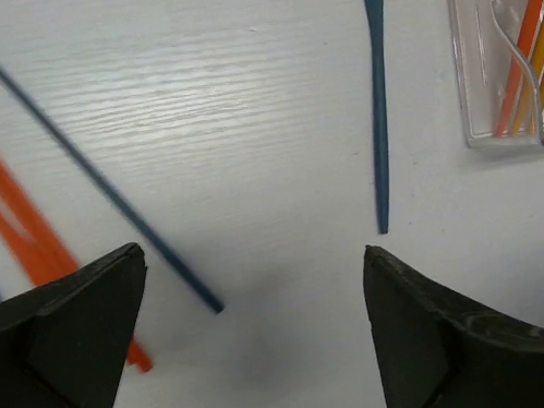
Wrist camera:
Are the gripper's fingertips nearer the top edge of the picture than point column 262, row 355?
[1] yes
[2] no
[1]
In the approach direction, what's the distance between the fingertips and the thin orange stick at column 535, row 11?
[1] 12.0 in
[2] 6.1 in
[2]
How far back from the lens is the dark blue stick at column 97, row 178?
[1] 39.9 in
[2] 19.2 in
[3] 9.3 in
[3]
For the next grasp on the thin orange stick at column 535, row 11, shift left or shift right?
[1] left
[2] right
[2]
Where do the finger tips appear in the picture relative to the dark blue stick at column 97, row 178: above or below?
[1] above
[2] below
[2]
